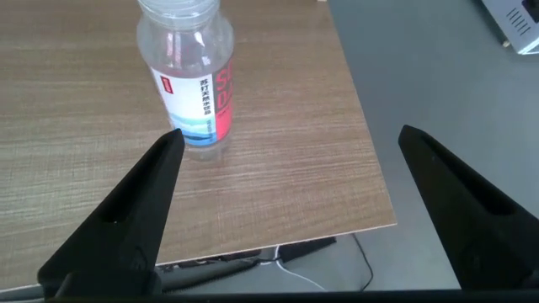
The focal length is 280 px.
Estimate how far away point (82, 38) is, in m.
0.339
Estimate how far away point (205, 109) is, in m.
0.200
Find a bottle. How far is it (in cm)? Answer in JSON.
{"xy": [184, 29], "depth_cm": 14.5}
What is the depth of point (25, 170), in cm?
27.3
